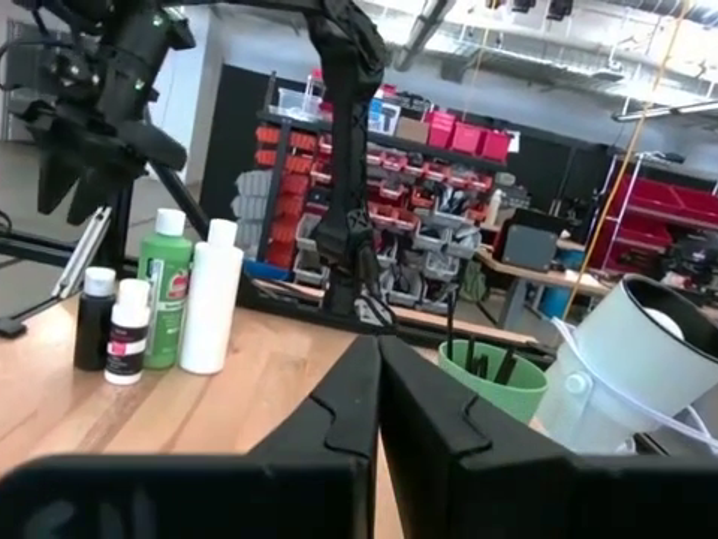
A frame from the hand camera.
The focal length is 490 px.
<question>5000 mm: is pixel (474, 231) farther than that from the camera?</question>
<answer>No.</answer>
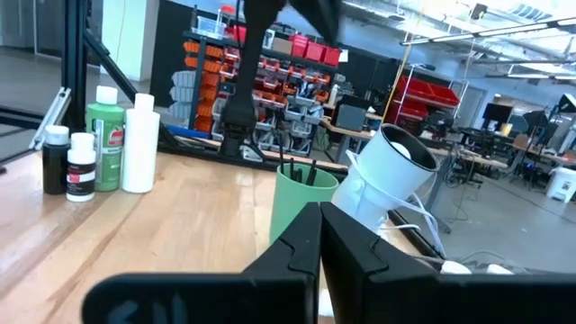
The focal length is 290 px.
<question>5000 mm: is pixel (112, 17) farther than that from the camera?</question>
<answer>No.</answer>
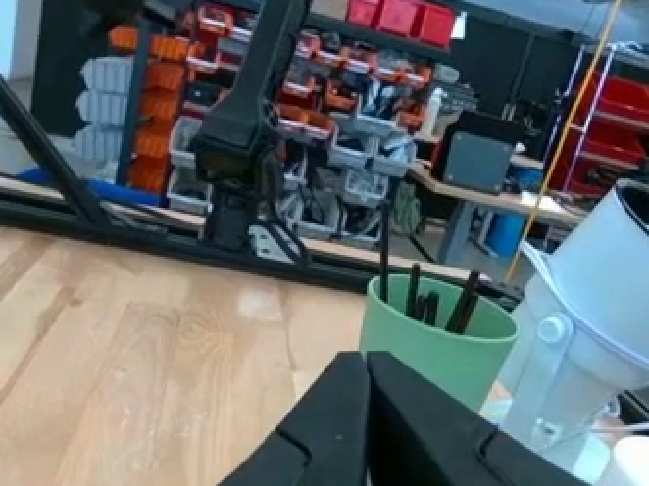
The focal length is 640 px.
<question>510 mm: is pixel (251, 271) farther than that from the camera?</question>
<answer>Yes.</answer>
